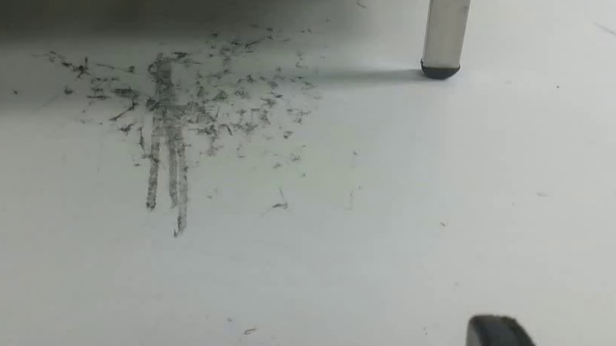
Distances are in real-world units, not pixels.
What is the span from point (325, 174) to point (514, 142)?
3.85 inches

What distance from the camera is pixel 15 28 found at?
43.0 cm

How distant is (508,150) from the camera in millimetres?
343

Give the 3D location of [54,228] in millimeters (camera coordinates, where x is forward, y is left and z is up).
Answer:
(299, 113, -25)

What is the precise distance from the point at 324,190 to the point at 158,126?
3.89 inches

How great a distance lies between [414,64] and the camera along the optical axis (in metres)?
0.400

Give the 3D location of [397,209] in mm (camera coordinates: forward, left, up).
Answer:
(311, -40, -16)

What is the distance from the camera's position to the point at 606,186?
0.324m

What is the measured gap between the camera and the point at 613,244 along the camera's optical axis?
0.971 ft

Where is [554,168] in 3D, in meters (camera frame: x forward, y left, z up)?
(0.333, -0.118, 0.002)

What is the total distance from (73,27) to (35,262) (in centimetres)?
19.8

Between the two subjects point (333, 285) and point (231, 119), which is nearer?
point (333, 285)

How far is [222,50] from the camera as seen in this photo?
1.349 ft

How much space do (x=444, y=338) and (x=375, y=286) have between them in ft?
0.114

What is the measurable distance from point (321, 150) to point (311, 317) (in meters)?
0.103

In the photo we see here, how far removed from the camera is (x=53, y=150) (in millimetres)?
340

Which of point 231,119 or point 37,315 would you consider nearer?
point 37,315

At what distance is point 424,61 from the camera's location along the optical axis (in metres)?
0.387

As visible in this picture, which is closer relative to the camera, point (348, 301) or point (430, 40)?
point (348, 301)

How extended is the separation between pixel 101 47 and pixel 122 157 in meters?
0.109

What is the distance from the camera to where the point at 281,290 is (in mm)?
275
